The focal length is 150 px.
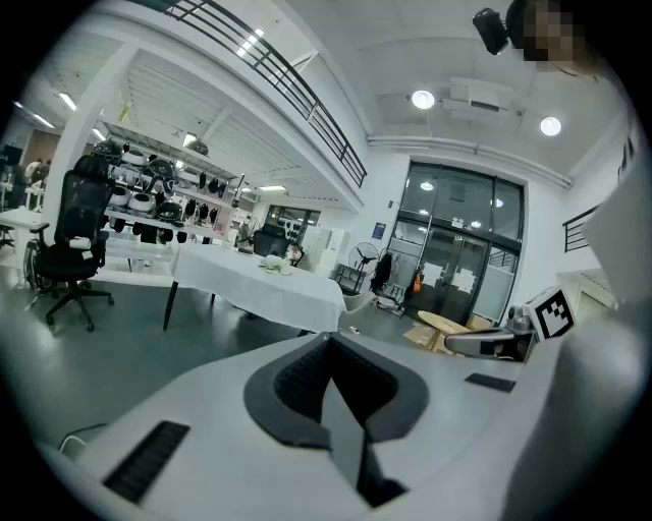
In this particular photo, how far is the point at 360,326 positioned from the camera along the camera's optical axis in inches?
92.36

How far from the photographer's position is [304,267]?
4604 millimetres

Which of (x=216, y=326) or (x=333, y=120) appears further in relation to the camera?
(x=333, y=120)

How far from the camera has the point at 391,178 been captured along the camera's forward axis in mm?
3994

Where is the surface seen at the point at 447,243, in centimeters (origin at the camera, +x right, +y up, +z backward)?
(307.9, 40.5, -330.1)

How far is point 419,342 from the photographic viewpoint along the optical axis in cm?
222.0

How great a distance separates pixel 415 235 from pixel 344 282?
2.303 meters

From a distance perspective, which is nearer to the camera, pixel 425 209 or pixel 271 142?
pixel 271 142

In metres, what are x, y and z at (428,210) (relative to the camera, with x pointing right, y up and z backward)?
(2.763, 1.348, -3.618)

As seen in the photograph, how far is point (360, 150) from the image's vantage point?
3.911 m

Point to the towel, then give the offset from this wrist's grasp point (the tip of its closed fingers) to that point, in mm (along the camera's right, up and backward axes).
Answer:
(272, 265), offset (-369, 17, -882)

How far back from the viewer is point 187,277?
2.470 ft

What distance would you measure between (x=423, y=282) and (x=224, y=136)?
5.626 m

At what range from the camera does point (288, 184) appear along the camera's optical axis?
175.64 inches

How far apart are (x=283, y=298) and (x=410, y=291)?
3.483 metres

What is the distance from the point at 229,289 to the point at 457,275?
443.5 centimetres

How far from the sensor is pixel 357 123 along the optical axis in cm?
343.6

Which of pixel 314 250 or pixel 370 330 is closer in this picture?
pixel 370 330
